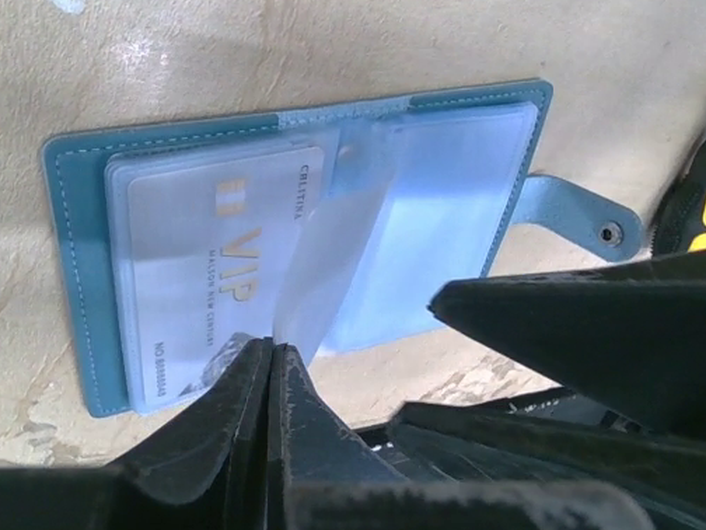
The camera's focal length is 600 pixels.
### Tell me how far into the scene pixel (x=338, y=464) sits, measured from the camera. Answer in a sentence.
Pixel (x=338, y=464) appears at a camera distance of 3.0 inches.

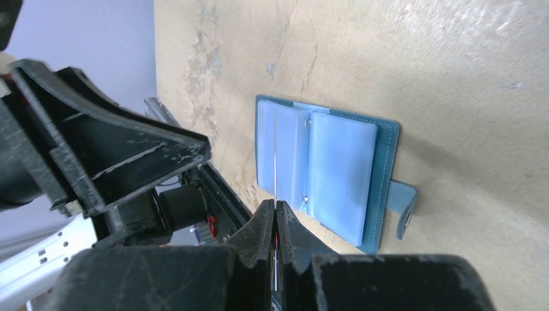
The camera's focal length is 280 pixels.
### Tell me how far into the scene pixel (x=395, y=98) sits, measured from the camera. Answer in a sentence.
Pixel (x=395, y=98) appears at a camera distance of 7.0 inches.

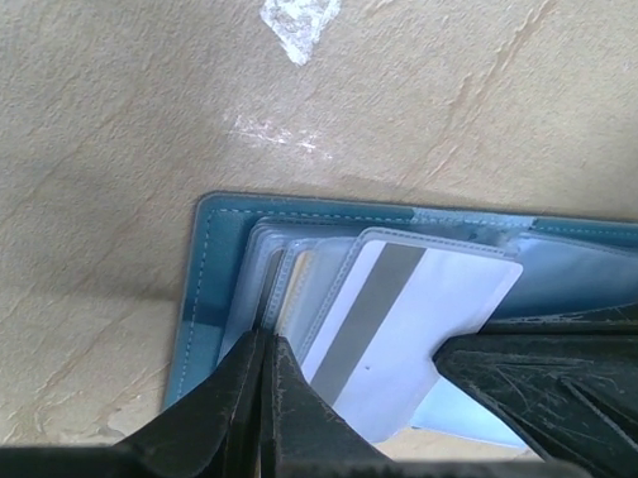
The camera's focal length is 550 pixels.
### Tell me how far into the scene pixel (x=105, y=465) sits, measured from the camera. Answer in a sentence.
Pixel (x=105, y=465) appears at a camera distance of 1.3 inches.

